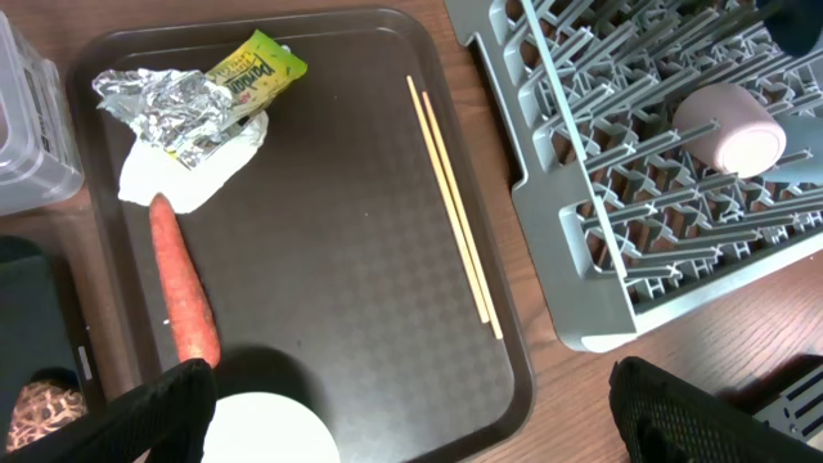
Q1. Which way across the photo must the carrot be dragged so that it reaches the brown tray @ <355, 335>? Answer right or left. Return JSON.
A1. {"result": "right"}

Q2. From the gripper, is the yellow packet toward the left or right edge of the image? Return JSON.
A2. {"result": "left"}

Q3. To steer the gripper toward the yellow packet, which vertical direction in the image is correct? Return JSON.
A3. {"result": "up"}

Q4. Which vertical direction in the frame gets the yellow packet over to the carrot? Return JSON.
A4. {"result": "down"}

